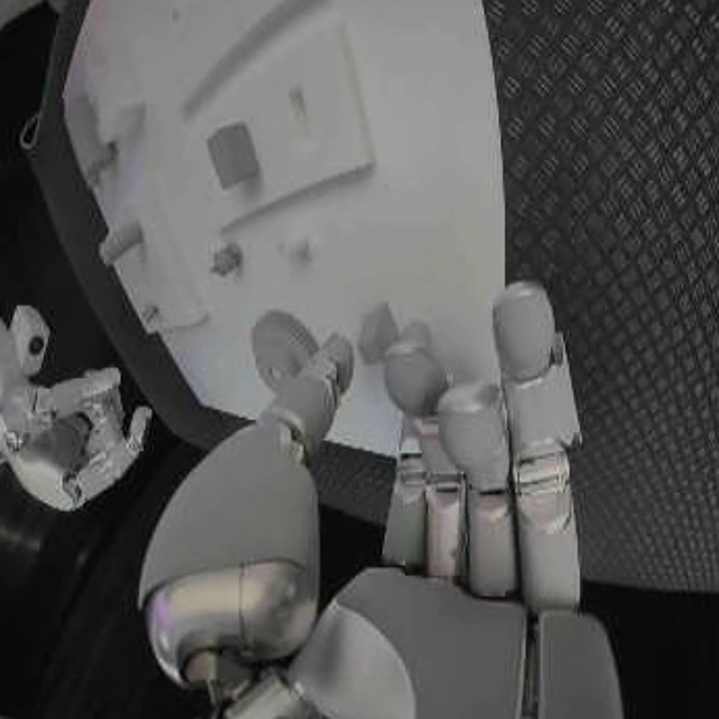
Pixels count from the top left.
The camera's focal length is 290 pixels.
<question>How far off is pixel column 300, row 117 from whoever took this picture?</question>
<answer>roughly 10.6cm</answer>
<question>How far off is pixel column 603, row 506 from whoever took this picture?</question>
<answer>roughly 14.6cm</answer>
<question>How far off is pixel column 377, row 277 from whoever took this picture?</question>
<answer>roughly 14.5cm</answer>
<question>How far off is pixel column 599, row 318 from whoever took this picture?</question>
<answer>roughly 10.2cm</answer>
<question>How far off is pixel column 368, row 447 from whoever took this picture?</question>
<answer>roughly 22.5cm</answer>
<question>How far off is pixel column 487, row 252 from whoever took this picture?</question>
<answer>roughly 11.4cm</answer>
